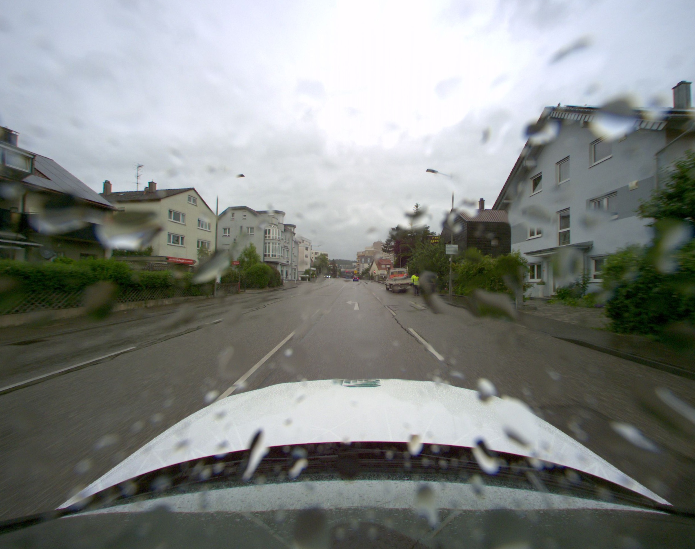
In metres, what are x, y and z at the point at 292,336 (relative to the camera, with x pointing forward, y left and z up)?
(7.04, 1.41, -1.57)

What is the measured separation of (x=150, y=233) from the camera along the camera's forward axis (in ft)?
99.0

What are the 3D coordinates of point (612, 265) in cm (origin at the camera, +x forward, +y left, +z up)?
(654, -649, 21)

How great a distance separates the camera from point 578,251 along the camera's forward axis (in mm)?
13627

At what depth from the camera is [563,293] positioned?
13.4 meters

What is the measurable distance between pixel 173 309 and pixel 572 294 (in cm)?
1940

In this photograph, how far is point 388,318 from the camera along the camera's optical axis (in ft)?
32.3

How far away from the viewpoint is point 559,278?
15663mm

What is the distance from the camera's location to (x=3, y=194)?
56.5 ft

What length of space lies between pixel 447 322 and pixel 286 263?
47264 mm

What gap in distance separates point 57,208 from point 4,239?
11.6 feet

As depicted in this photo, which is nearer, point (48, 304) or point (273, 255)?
point (48, 304)

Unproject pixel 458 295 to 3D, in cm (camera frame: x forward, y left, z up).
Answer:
(1797, -734, -136)

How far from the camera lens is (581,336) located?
6.02 m

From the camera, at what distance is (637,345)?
5328 mm

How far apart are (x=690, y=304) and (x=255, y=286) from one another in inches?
1250

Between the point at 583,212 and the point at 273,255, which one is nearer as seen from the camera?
the point at 583,212

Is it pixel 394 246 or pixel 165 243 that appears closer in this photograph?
pixel 165 243

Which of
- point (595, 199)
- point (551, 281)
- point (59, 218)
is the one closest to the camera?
point (595, 199)

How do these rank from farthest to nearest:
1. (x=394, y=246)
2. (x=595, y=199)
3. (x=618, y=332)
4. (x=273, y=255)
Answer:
(x=394, y=246), (x=273, y=255), (x=595, y=199), (x=618, y=332)

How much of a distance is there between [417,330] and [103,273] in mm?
12228

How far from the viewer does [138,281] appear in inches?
504

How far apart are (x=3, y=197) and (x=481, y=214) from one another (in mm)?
37884
